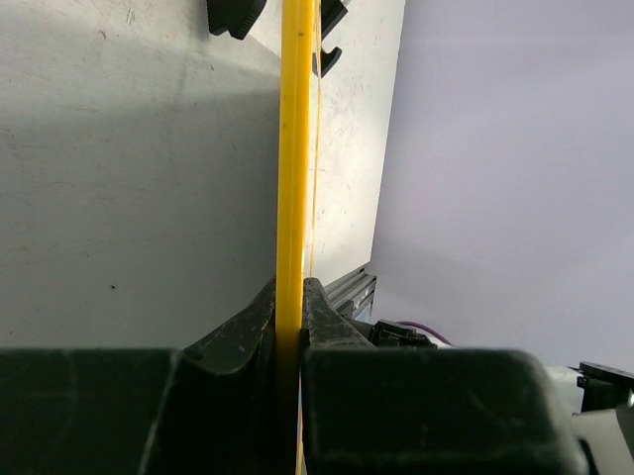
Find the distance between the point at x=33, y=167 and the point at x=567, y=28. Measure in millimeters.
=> Roughly 876 mm in a straight line.
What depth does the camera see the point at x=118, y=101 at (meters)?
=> About 0.185 m from the camera.
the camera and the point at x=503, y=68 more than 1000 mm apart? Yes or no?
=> No.
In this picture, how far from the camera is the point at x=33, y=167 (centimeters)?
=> The depth is 15.3 cm.
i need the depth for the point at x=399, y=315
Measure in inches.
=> 33.5 in.
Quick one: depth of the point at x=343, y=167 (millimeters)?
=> Approximately 539 mm.
